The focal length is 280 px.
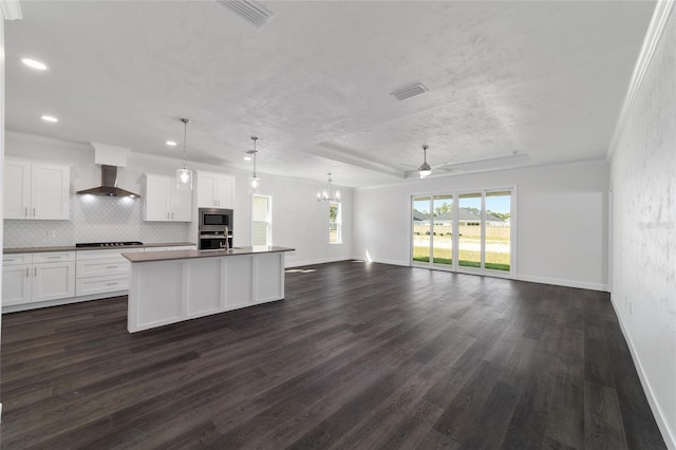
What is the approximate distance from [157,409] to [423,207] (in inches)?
329

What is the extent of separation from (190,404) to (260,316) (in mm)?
2028

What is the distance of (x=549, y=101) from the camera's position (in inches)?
130

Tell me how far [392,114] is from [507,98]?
1.33 m

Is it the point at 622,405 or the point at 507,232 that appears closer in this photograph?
the point at 622,405

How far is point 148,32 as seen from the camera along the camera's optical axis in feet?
7.10

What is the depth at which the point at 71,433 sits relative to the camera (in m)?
1.85

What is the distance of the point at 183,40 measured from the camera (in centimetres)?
225

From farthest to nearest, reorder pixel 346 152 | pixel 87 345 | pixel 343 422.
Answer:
pixel 346 152, pixel 87 345, pixel 343 422

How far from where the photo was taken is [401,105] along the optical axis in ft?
11.2

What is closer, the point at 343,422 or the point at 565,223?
the point at 343,422

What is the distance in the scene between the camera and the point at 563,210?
6.36 meters

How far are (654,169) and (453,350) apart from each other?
7.83 feet

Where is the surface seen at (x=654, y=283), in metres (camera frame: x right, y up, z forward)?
(2.49, -0.46, 2.20)

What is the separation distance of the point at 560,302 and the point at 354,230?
690 cm

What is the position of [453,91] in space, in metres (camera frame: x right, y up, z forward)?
(1.27, 1.46, 3.06)

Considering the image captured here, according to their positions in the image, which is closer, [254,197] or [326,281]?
[326,281]

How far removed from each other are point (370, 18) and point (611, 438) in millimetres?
3310

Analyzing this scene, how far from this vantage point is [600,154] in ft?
18.3

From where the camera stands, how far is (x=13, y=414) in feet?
6.61

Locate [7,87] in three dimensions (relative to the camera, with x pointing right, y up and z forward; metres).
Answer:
(-3.57, 1.49, 3.02)

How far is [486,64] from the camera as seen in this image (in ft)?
8.36

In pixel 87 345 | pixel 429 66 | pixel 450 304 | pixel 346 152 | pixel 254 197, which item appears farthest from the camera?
pixel 254 197
